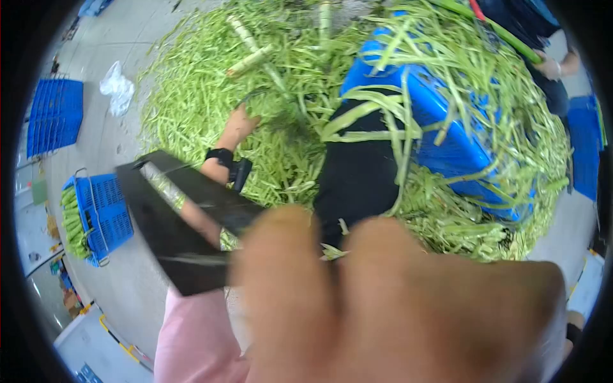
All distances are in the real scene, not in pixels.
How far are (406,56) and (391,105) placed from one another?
11.1 centimetres

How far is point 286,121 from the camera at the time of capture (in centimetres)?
56.8

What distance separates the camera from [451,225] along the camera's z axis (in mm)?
471

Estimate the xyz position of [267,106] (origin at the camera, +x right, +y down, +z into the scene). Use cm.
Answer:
(-15.7, -29.4, 59.1)

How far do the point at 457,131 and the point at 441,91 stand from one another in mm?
75

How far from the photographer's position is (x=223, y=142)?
327 mm

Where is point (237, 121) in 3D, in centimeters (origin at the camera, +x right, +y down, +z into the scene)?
(-16.0, -15.3, 36.6)

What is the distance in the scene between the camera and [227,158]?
32.2cm

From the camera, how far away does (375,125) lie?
23.0 centimetres

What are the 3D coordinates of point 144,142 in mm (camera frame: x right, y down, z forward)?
(-817, -255, 653)

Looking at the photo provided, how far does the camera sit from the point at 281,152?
1.881 ft

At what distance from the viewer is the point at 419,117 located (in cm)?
29.0

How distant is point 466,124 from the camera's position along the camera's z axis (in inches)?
9.46

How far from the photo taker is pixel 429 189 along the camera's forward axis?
50.7cm
